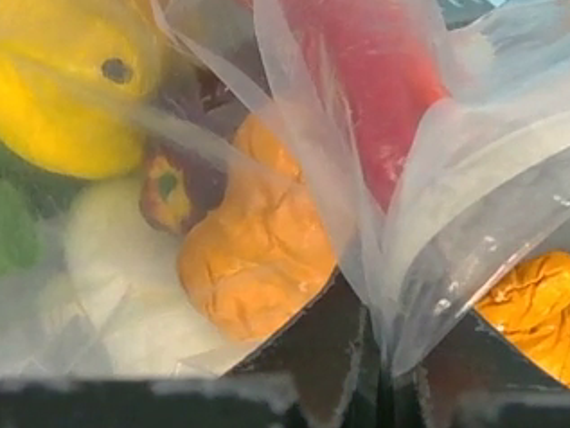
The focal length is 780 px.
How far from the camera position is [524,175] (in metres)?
0.096

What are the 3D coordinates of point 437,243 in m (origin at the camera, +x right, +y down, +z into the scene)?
(0.019, 0.004, 0.096)

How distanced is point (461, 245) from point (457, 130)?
15mm

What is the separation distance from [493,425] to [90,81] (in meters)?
0.180

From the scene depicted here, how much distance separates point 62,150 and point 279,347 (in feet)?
0.445

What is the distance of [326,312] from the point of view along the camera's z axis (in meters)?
0.102

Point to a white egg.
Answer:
(115, 283)

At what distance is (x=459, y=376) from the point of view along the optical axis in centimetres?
8.0

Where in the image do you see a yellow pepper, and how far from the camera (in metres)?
[58, 54], 0.201 metres

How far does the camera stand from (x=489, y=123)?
99 millimetres

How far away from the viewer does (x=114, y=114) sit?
200 mm

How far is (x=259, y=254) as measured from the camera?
17.1cm

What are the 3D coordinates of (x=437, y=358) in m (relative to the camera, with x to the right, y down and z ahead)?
(0.017, 0.016, 0.086)

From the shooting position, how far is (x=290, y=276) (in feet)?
0.545

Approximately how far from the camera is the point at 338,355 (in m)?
0.088
